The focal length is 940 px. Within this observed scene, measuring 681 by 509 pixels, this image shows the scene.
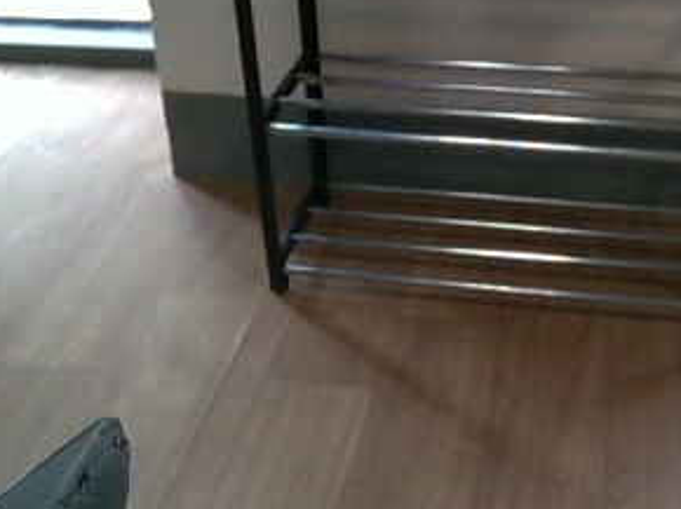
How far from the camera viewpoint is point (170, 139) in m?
1.223

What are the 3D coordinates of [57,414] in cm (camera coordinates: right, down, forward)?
(-25.2, 14.3, 87.3)

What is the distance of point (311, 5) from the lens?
1.041 m

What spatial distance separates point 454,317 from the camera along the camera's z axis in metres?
0.932

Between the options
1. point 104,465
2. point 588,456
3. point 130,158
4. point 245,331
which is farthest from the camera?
point 130,158

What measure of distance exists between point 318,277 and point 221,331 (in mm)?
123

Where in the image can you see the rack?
[534,19]

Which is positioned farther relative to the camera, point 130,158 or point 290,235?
point 130,158

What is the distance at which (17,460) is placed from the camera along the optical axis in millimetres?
831

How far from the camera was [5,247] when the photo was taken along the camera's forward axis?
1117 millimetres

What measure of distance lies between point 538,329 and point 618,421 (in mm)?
140

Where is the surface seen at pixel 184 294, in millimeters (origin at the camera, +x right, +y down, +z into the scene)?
(-162, 42, 1009)

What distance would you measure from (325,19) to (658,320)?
1.628 feet

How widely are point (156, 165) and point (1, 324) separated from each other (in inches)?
13.34

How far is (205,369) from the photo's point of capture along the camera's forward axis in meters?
0.902

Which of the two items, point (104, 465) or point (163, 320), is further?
point (163, 320)

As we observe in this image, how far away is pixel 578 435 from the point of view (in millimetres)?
789

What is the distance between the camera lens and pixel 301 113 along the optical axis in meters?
1.115
